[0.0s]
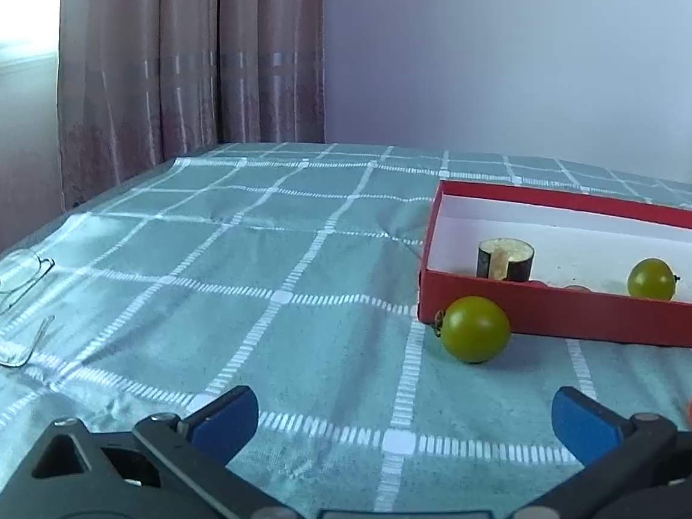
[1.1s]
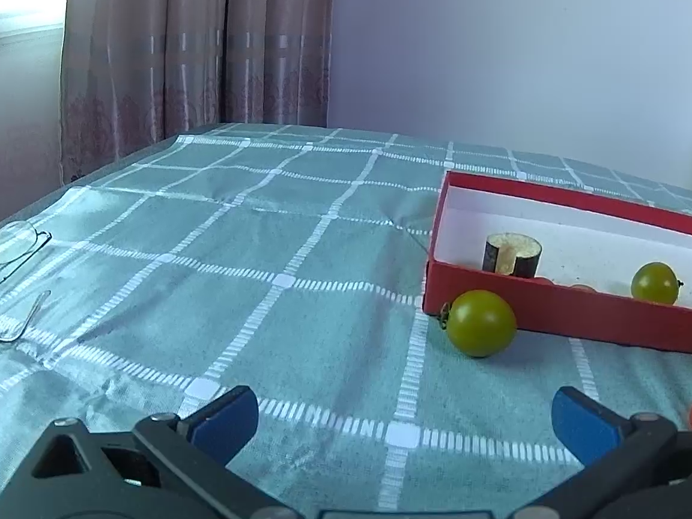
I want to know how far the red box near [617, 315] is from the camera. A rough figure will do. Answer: Depth: 24 cm.
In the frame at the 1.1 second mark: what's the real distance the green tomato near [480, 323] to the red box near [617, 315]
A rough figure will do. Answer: Approximately 9 cm.
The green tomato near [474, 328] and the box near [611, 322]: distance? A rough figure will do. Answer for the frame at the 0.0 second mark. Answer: They're about 9 cm apart.
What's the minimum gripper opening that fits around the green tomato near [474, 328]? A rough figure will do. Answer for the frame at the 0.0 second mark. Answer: Approximately 3 cm.
